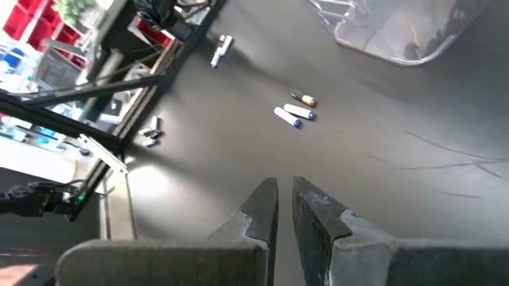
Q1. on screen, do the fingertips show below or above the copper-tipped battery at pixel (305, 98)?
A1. The fingertips appear below the copper-tipped battery at pixel (305, 98) in the photo.

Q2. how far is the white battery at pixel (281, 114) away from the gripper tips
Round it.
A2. Looks like 25 cm.

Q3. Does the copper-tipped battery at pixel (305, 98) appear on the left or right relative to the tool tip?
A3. Right, judging by the image.

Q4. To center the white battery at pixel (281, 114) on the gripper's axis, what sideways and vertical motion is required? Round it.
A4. It's 2 cm right and 3 cm down in the gripper's frame.

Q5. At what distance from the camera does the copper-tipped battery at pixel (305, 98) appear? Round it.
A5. Its depth is about 33 cm.

